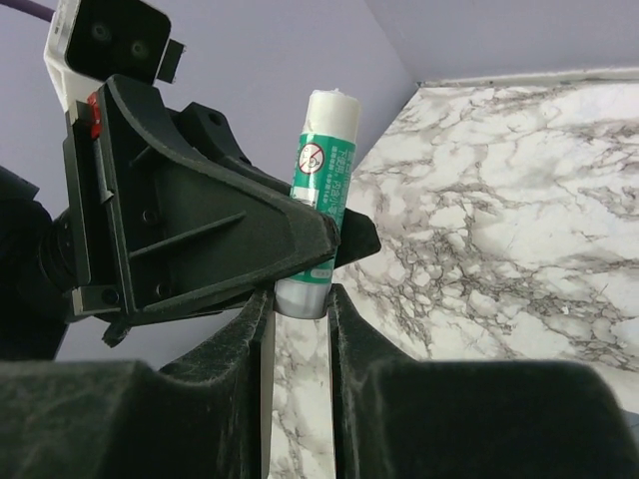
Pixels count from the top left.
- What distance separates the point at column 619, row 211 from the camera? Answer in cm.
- Estimated at 40.5 cm.
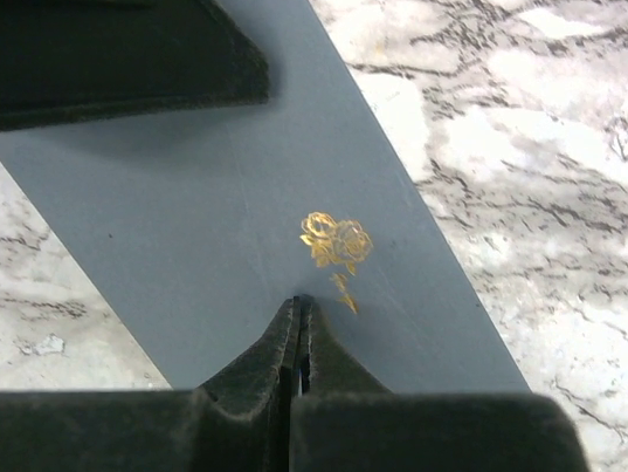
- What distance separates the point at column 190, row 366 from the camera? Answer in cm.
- Estimated at 16.5 cm.
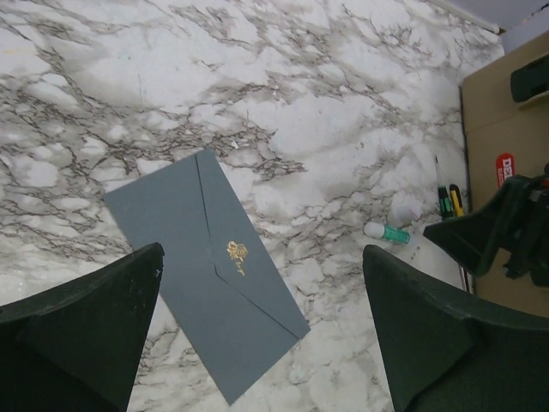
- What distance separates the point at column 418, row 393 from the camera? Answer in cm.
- Estimated at 9.3 cm.
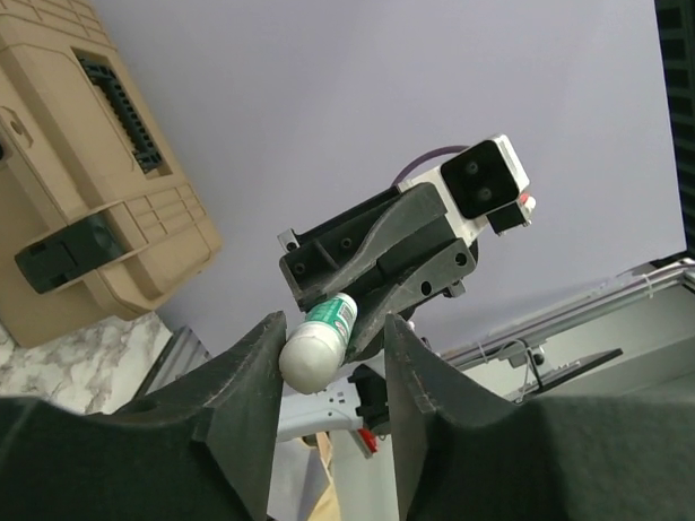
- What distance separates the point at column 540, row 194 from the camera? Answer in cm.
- Estimated at 76.2 cm.
